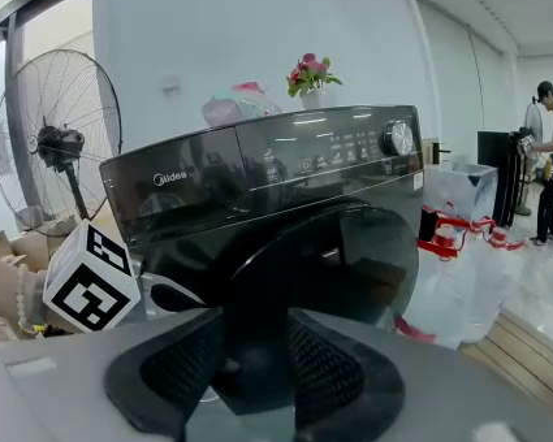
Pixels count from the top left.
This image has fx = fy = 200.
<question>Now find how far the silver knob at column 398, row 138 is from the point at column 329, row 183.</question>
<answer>Roughly 159 millimetres</answer>
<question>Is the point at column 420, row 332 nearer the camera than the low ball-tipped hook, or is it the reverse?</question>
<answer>No low ball-tipped hook in view</answer>
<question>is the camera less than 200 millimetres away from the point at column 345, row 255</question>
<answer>Nope</answer>
